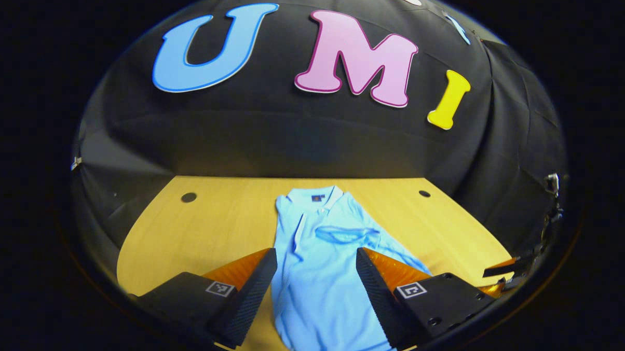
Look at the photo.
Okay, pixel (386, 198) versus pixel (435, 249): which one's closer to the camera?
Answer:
pixel (435, 249)
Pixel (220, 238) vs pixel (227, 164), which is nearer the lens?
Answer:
pixel (220, 238)
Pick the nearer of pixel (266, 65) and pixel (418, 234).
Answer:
pixel (266, 65)
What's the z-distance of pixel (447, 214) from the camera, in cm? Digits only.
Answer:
41.8
